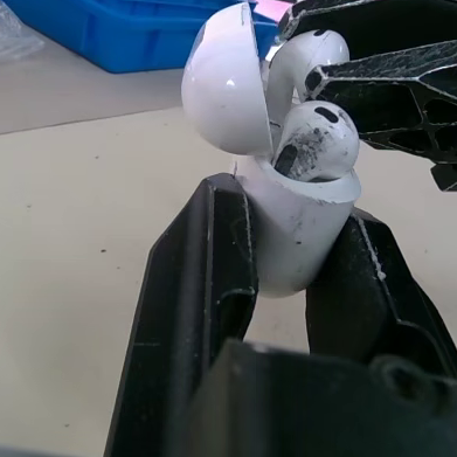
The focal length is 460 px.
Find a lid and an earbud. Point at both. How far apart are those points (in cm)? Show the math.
Lid: at (222, 85), depth ~ 6.8 cm
Earbud: at (319, 144), depth ~ 7.1 cm
Gap across the image ~ 1.7 cm
Depth gap = 7.1 - 6.8 = 0.3 cm
Straight-line distance = sqrt(gap across the image**2 + depth gap**2) = sqrt(1.7**2 + 0.3**2) = 1.7 cm
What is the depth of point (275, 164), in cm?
7.4
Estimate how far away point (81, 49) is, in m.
0.455
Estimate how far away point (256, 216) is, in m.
0.074
